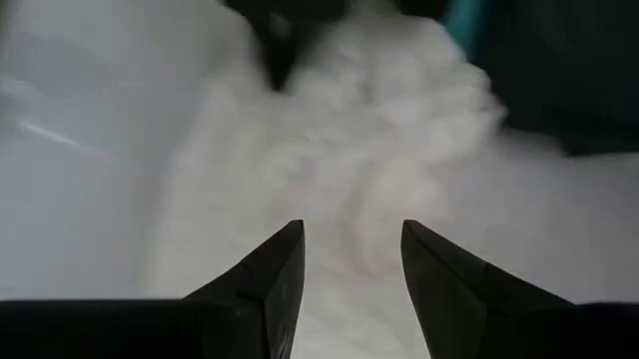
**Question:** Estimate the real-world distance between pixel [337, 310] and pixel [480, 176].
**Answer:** 5.8 inches

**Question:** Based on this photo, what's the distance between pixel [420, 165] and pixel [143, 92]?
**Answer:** 8.4 inches

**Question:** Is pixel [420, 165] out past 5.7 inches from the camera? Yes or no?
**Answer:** Yes

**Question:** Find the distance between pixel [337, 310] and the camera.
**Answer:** 9.1 inches

